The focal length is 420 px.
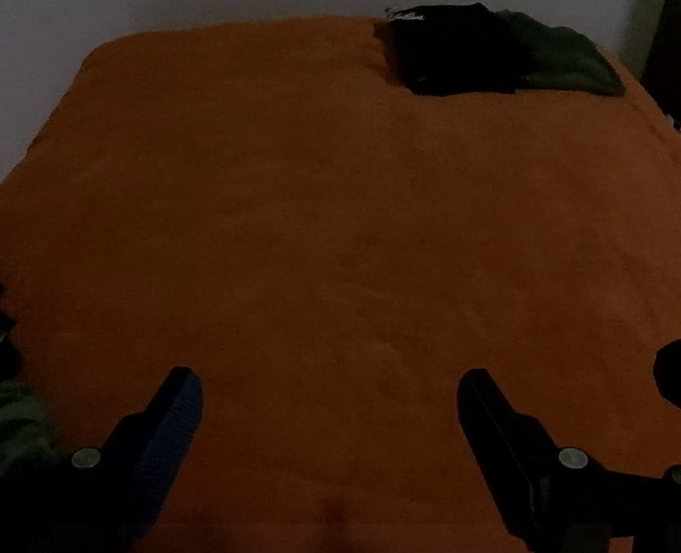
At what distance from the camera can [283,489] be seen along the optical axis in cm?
28.9

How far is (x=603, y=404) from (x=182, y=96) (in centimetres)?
72.3

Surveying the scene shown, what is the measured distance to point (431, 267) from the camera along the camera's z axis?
425mm

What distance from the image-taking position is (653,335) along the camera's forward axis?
0.379 m

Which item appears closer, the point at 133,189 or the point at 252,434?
the point at 252,434

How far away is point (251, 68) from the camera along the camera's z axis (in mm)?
680

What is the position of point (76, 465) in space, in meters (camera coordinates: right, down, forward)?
(-0.055, 0.040, 0.069)

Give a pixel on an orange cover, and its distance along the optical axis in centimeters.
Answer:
(333, 241), 43.9 centimeters

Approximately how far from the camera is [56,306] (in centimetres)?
36.6

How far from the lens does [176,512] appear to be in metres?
0.269

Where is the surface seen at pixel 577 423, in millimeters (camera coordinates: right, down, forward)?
(215, 135, 324)

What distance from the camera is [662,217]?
494 millimetres

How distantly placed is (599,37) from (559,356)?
3.953 ft

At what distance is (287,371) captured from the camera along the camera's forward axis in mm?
350

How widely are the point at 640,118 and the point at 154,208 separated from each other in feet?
2.924

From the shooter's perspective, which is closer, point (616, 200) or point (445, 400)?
point (445, 400)

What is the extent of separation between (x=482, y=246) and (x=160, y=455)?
0.418 metres

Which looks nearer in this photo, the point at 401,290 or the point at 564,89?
the point at 401,290
